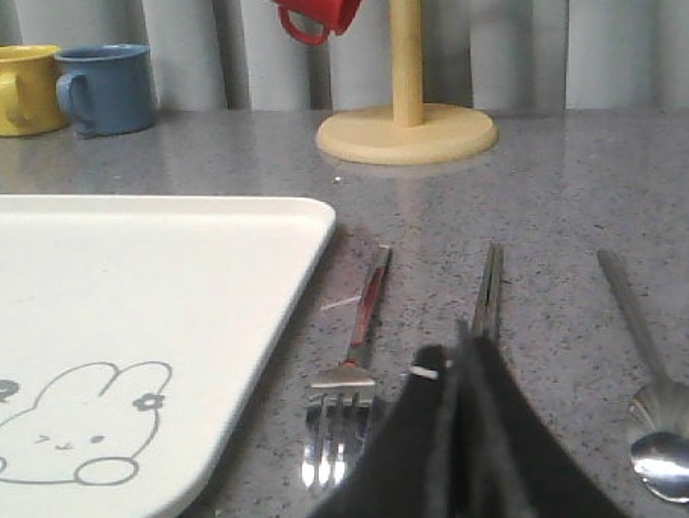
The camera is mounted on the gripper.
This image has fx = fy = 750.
Were the spoon at column 679, row 433 and the fork at column 340, row 394 swapped, would the camera then see the fork at column 340, row 394 to the right or left of the spoon at column 679, row 433?

Right.

Suppose the fork at column 340, row 394 gets towed away from the shiny metal handle at column 610, row 265. Which side of the fork at column 340, row 394 is at the front, right or left?

Left.

Would tapping the shiny metal handle at column 610, row 265 from the right move it closer to the middle of the image?

Yes.

Does the tray at column 128, row 318 come before or after the image centre in a left-to-right scan?

Before.

